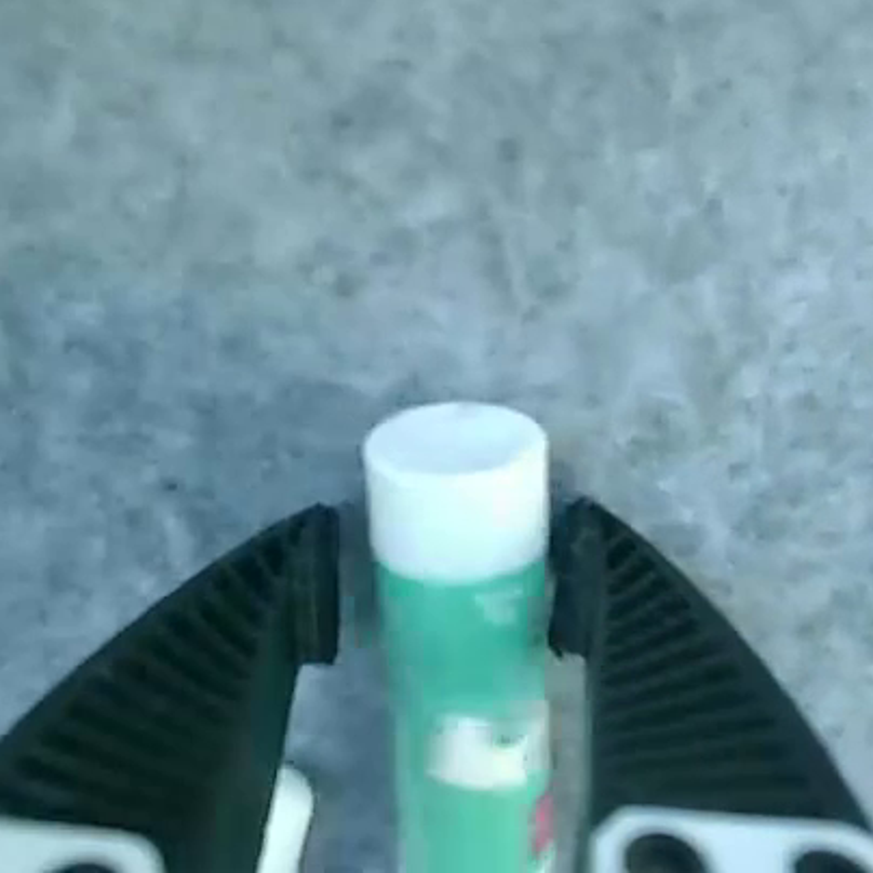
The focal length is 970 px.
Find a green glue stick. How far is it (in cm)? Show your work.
Pixel: (454, 472)
Opposite edges: (384, 640), (544, 637)
Apparent size = √((544 - 384)² + (640 - 637)²) = 160 px
Physical size ≈ 1.8 cm
Depth = focal length × physical size / apparent size = 970 × 1.8 / 160 = 10.9 cm
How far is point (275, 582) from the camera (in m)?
0.105
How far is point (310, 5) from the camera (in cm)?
10.1
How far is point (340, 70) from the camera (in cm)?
10.3
